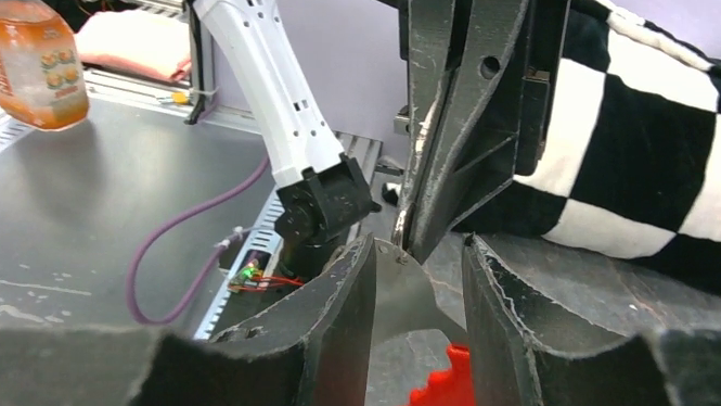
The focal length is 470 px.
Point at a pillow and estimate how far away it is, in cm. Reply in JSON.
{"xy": [708, 178], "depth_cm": 56.5}
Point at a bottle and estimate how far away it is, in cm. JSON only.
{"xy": [22, 33], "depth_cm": 55.6}
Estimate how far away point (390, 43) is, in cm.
71.4
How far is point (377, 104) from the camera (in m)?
0.776
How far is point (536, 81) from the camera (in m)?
0.207
